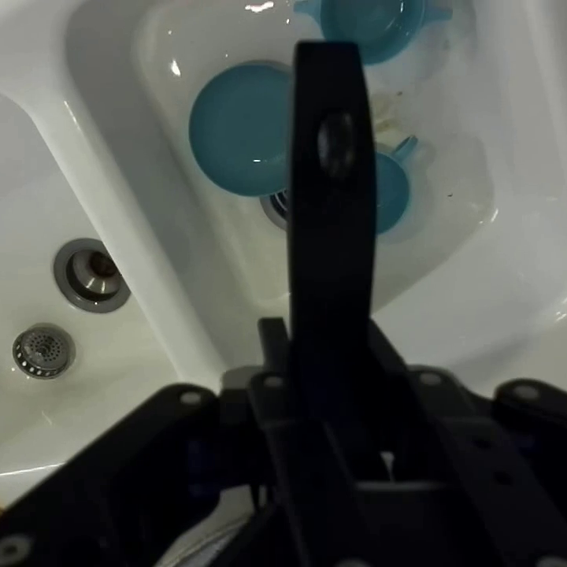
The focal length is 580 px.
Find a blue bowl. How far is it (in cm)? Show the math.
Position in the image: (239, 116)
Opposite edges: (236, 193), (241, 64)
Apparent size = sqrt((241 - 236)**2 + (193 - 64)**2) = 129 px
Physical size ~ 14.0 cm
Depth = focal length * physical size / apparent size = 580 * 14.0 / 129 = 62.9 cm
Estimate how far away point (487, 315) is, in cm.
56.5
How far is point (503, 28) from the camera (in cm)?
46.4
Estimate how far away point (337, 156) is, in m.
0.130
